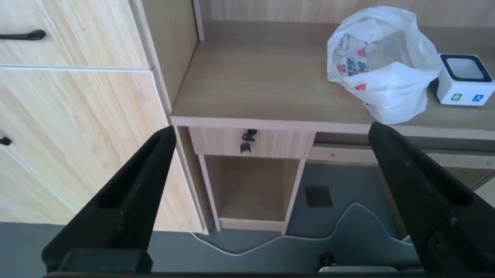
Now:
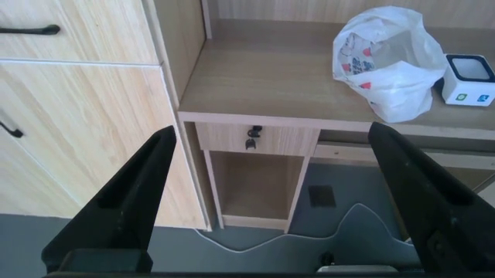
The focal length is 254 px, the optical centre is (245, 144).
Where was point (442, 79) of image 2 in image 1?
[437, 80]
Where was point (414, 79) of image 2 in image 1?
[409, 80]
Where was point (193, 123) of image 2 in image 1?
[187, 128]
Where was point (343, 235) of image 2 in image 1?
[341, 235]
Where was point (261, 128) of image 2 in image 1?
[255, 132]
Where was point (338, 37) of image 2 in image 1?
[332, 37]
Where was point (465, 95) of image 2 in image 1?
[460, 95]
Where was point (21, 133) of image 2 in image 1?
[9, 141]
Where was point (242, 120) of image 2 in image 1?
[236, 124]
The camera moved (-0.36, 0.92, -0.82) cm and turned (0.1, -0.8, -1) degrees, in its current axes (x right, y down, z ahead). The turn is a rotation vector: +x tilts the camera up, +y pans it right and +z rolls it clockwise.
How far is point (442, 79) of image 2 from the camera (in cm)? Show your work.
Same point in image 1: (437, 80)
Lens distortion: small
With the camera's turn undone = (437, 80) rotated by (-0.1, 0.8, 1) degrees = (444, 83)
Parallax in y = 83 - 79 = 4 px, too small to triangulate
Estimated depth ≈ 56.1 cm
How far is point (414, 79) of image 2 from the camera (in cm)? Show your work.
Same point in image 1: (409, 80)
Lens distortion: small
With the camera's turn undone = (409, 80) rotated by (-0.1, 0.8, 1) degrees = (415, 83)
Parallax in y = 83 - 79 = 4 px, too small to triangulate
Estimated depth ≈ 46.1 cm
